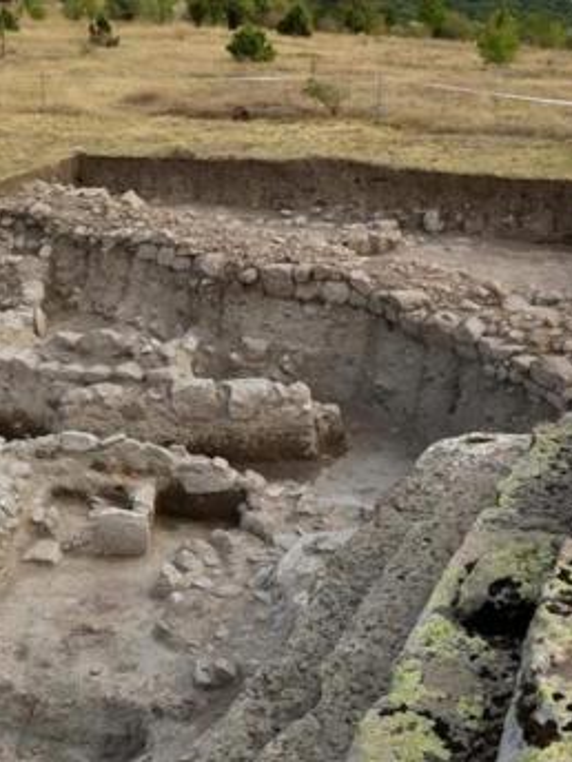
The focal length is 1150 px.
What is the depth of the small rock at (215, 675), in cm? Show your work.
Endpoints: (191, 673), (238, 673)
Actual span ≈ 26.8 cm
Span in the image = 238 − 191 = 47 px
Distance = focal length × actual span / span in the image = 1150 × 26.8 / 47 = 655.7 cm
